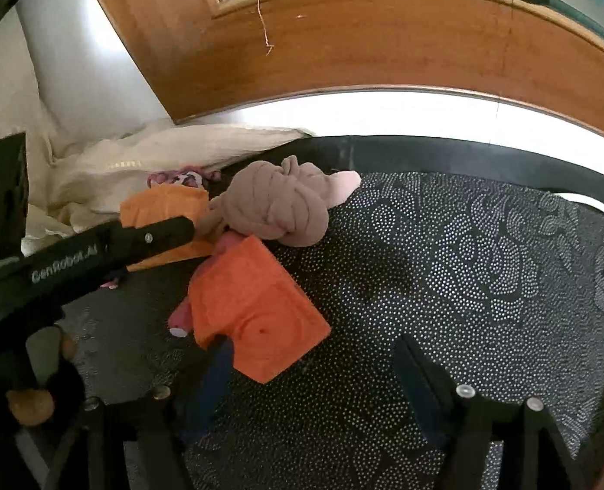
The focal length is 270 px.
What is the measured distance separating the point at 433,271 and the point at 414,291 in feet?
0.064

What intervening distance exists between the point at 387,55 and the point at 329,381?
0.244 meters

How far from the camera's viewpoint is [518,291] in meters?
0.136

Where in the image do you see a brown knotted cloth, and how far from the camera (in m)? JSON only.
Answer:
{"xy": [275, 207], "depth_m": 0.147}

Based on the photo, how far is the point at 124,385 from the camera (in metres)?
0.175

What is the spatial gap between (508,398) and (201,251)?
0.756 ft

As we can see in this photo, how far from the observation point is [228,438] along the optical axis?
139 mm

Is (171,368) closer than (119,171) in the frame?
Yes

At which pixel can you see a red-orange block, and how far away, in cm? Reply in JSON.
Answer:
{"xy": [256, 310], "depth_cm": 11.7}

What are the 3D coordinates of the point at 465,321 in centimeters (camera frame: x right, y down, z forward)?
(10.3, 4.6, 13.9)

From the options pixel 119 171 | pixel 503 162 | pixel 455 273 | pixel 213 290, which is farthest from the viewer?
pixel 119 171

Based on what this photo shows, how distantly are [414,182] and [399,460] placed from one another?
0.198m

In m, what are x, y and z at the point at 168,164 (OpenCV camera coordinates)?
(-0.136, -0.084, 0.237)

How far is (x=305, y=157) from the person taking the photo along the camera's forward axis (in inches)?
9.52

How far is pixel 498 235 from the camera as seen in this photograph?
0.157 m

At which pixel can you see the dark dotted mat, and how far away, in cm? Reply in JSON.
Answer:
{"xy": [470, 276], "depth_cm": 15.1}

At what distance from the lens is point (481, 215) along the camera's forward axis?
0.167 m

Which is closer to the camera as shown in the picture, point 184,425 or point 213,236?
point 184,425

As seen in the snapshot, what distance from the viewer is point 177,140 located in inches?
9.35

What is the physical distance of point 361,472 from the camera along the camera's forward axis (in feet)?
0.362
